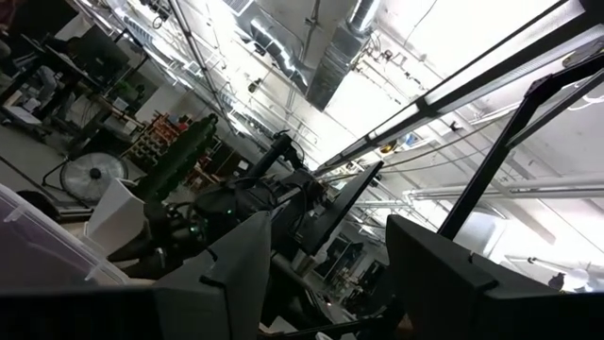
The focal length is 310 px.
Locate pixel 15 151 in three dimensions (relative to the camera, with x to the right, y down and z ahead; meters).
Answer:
(-2.920, -0.217, 3.053)

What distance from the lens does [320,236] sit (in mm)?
1146

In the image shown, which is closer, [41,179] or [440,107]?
[440,107]

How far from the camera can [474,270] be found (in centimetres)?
6.7

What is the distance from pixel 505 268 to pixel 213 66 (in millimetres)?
5916

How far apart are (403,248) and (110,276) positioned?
0.314m

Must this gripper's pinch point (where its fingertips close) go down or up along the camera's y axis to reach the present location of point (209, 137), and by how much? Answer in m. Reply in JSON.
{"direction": "up", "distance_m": 0.101}

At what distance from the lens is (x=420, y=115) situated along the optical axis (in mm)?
2305

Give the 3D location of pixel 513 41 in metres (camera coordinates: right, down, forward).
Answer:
(0.996, -0.628, 1.439)

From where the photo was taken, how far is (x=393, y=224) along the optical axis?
99mm

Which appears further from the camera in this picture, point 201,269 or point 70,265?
point 70,265

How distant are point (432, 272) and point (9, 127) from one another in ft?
15.996

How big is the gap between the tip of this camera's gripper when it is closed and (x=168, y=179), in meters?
0.628

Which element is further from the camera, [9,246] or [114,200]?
[114,200]

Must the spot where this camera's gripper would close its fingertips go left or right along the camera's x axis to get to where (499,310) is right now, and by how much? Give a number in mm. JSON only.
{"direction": "right", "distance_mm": 25}

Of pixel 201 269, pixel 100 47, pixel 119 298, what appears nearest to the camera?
pixel 119 298

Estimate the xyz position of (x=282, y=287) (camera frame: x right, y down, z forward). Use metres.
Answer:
(-0.078, 0.405, 1.079)

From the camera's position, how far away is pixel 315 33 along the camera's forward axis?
12.332ft

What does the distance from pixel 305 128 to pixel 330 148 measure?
2.155 ft

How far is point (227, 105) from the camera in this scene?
17.931 feet

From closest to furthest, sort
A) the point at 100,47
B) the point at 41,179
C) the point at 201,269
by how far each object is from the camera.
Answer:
1. the point at 201,269
2. the point at 41,179
3. the point at 100,47

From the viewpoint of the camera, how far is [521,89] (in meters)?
2.349

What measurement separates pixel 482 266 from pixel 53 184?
12.587 ft

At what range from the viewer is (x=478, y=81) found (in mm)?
1712

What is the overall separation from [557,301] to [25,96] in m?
5.400

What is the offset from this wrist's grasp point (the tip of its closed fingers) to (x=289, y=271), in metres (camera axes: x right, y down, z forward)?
(-0.065, 0.331, 0.976)

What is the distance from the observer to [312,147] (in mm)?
5254
